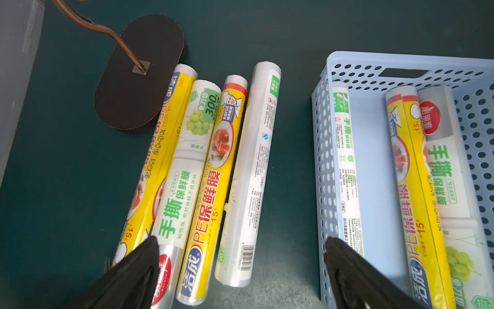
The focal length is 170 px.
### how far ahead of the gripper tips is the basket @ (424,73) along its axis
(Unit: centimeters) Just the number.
22.6

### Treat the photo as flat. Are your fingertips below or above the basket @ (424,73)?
below

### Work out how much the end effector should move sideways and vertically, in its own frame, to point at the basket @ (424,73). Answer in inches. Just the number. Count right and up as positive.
[11.0, 2.6]

